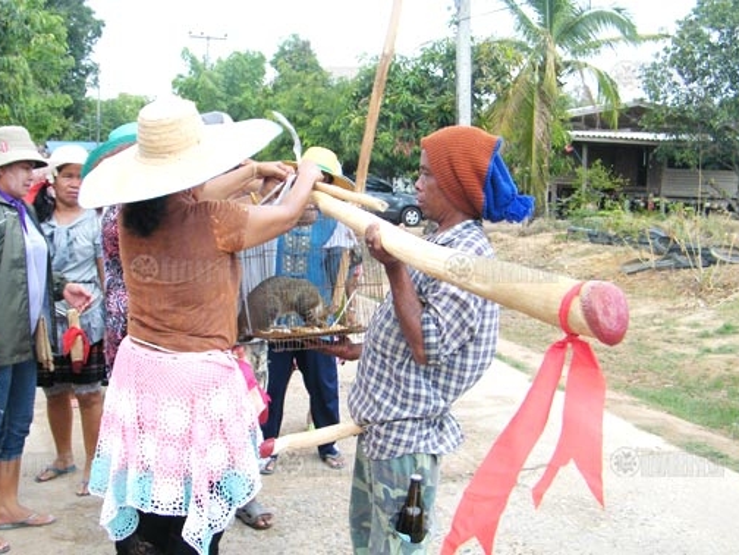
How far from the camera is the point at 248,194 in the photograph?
3021 mm

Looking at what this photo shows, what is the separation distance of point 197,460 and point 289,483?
2168 mm

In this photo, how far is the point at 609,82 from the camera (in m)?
17.6

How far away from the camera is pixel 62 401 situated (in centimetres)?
430

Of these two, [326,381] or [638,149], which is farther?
[638,149]

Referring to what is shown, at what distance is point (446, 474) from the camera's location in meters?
4.50

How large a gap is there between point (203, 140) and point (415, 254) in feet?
2.57

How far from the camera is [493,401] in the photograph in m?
6.19

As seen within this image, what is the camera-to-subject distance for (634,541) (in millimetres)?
3703

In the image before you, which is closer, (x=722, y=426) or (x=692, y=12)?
(x=722, y=426)

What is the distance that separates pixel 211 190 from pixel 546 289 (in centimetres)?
130

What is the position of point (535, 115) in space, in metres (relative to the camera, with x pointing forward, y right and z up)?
(16.69, 3.39, 3.31)

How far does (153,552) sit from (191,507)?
11.0 inches

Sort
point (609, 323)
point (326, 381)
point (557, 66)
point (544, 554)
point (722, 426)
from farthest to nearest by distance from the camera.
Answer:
point (557, 66) → point (722, 426) → point (326, 381) → point (544, 554) → point (609, 323)

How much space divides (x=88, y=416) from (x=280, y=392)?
3.31 feet

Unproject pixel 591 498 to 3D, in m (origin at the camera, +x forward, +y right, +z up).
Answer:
(4.22, 1.14, -1.14)

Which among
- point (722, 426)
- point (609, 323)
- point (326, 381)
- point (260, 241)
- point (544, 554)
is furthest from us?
point (722, 426)

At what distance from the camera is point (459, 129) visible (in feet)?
7.61

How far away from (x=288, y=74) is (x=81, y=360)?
27.5 metres

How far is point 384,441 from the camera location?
2389 mm

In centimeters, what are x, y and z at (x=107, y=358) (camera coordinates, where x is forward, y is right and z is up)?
(395, -128, -40)

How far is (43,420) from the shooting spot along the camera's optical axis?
18.1 ft

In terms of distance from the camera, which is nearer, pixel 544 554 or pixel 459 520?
pixel 459 520
